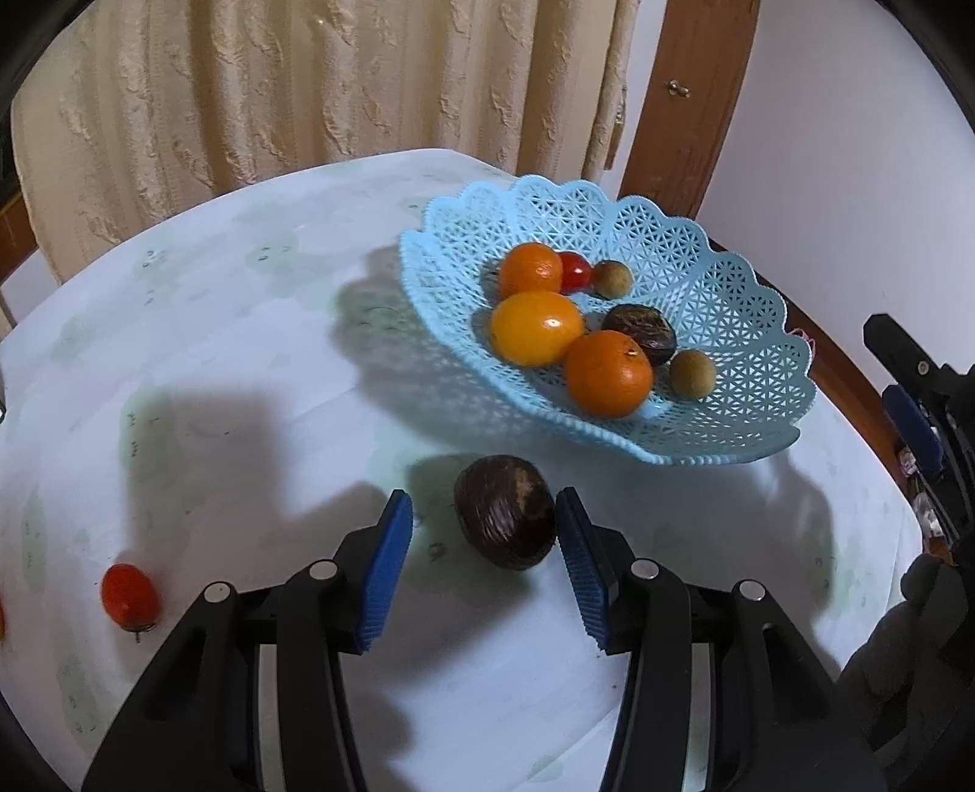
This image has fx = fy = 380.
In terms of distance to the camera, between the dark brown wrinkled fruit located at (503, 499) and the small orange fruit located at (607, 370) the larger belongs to the small orange fruit.
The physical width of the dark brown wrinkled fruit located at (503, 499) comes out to 3.1 cm.
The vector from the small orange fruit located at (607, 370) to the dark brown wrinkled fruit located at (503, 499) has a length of 7.2 cm.
